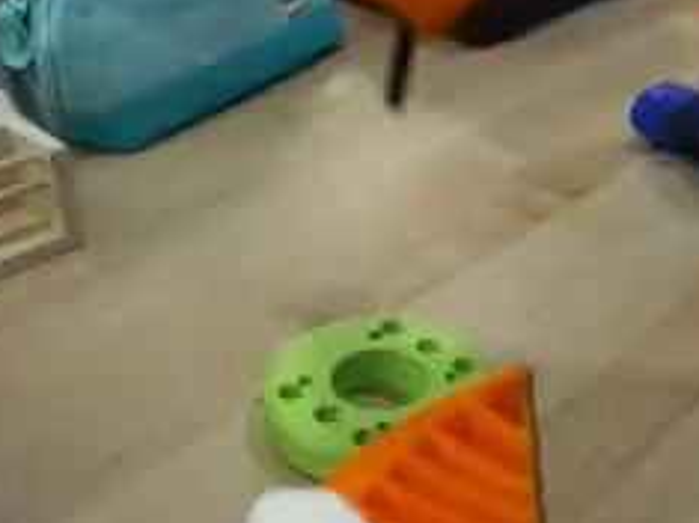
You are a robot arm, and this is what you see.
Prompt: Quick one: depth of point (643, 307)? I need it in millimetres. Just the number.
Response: 498

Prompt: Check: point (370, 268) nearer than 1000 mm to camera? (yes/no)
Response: Yes

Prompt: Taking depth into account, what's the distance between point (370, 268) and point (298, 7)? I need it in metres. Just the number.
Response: 0.253

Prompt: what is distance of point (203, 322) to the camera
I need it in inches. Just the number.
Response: 19.2

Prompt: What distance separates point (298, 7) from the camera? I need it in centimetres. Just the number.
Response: 71.5

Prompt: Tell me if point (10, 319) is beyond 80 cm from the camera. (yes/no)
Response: No

